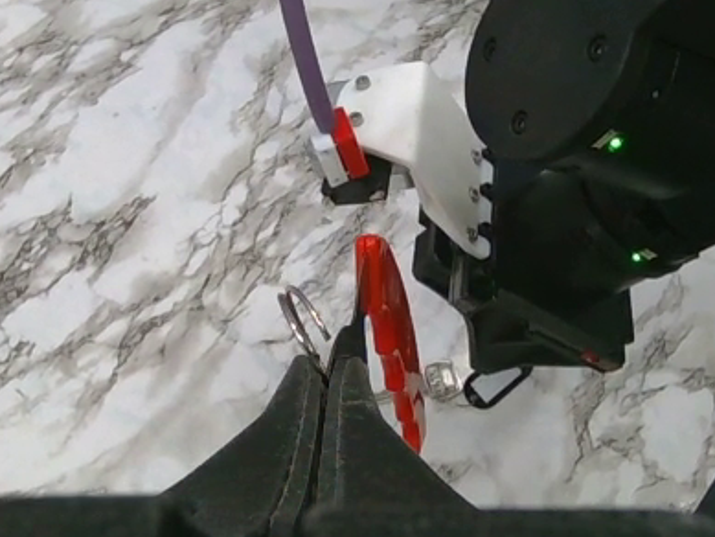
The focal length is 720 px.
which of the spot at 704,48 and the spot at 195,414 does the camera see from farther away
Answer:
I think the spot at 195,414.
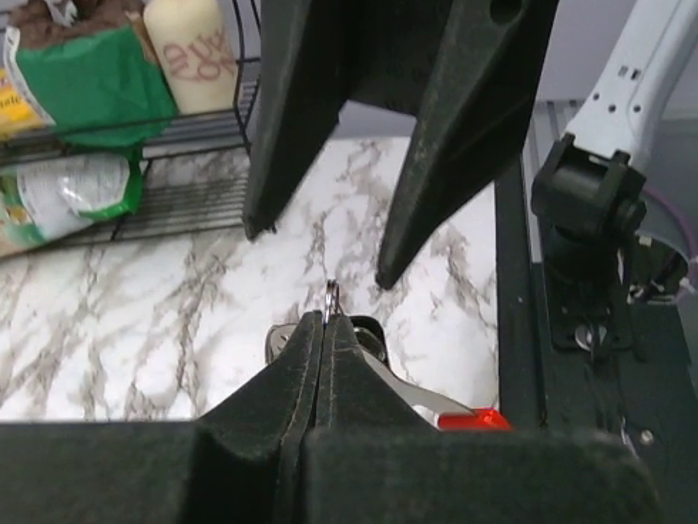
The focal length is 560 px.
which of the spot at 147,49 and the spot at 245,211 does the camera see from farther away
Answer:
I think the spot at 147,49.
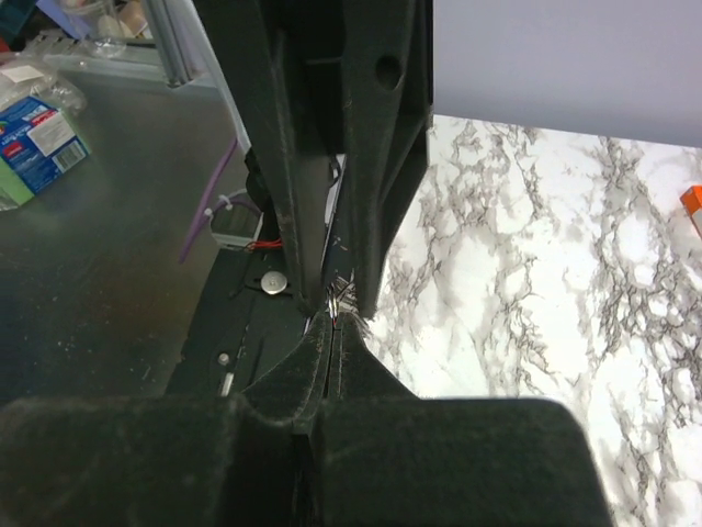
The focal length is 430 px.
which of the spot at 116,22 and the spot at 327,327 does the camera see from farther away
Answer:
I think the spot at 116,22.
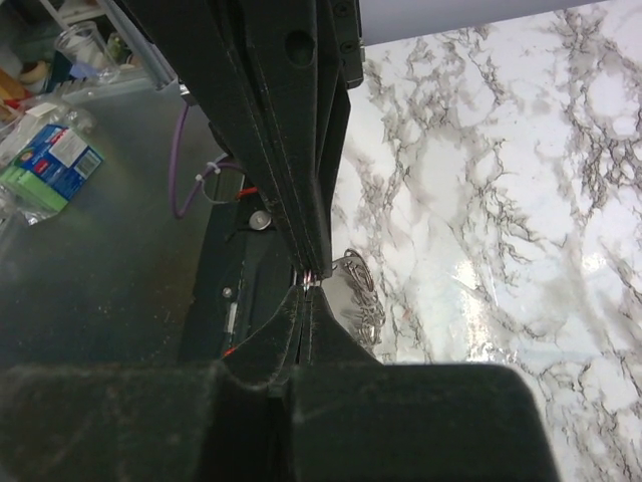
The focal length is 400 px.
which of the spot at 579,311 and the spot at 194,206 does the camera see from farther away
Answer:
I think the spot at 194,206.
